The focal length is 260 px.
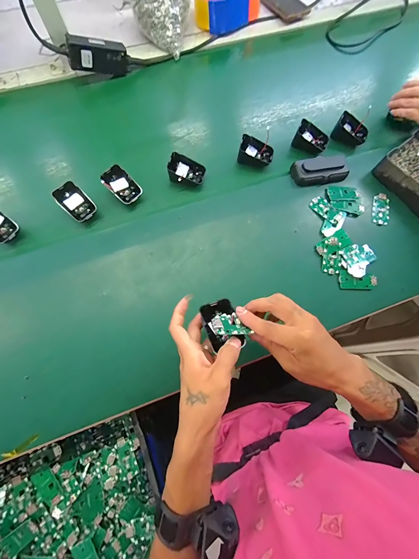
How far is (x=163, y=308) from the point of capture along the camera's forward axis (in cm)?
43.1

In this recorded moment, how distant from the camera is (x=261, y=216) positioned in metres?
0.473

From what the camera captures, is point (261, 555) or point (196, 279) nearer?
point (261, 555)

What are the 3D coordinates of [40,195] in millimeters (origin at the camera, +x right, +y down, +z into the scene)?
(-317, -157, 480)

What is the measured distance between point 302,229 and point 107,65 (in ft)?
1.787

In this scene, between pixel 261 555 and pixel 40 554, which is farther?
pixel 40 554

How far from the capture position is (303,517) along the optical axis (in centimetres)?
24.5

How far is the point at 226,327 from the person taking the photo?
1.008 ft

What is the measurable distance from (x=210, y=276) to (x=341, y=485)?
31.1 centimetres

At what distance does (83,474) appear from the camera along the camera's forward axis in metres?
0.444

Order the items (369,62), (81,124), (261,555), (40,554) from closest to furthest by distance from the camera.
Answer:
(261,555)
(40,554)
(81,124)
(369,62)

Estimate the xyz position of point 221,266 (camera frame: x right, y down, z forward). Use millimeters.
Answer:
(22, -23, 452)

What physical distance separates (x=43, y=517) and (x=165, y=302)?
1.295ft

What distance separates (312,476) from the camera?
0.977 feet

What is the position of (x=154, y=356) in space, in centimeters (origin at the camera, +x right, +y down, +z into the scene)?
(-9.0, 12.6, 41.9)

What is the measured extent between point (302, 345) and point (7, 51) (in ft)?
2.911

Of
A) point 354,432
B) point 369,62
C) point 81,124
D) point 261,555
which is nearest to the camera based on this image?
point 261,555

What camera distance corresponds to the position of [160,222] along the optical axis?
18.44 inches

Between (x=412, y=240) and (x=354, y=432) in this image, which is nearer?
(x=354, y=432)

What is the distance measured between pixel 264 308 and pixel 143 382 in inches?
9.36

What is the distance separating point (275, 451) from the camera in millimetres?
395

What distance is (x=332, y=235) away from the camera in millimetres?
464

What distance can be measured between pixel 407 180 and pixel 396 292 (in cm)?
20.8
